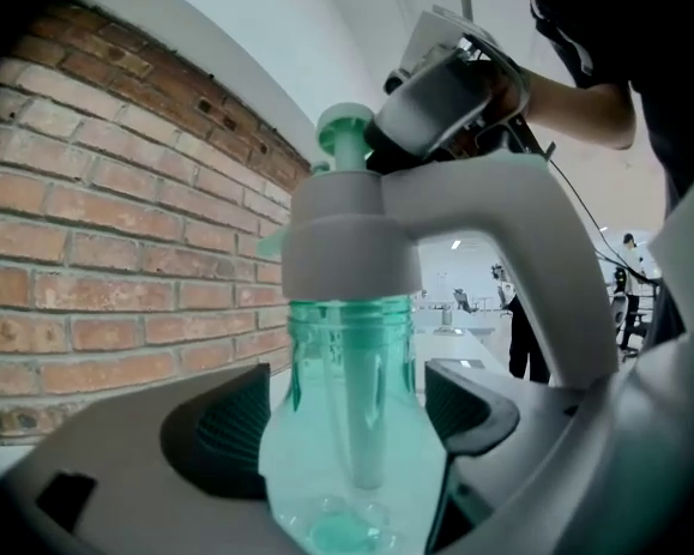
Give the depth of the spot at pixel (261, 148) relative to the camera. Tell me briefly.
About 42.1 centimeters.
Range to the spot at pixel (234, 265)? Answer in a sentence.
Its depth is about 36.5 centimeters.
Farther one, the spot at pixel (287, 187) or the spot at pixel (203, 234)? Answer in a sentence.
The more distant is the spot at pixel (287, 187).
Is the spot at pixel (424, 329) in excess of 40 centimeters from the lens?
yep
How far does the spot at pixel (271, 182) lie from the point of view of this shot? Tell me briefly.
Roughly 46.4 centimeters.
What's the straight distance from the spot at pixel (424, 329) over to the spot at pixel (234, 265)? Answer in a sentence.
I get 97.1 centimeters.
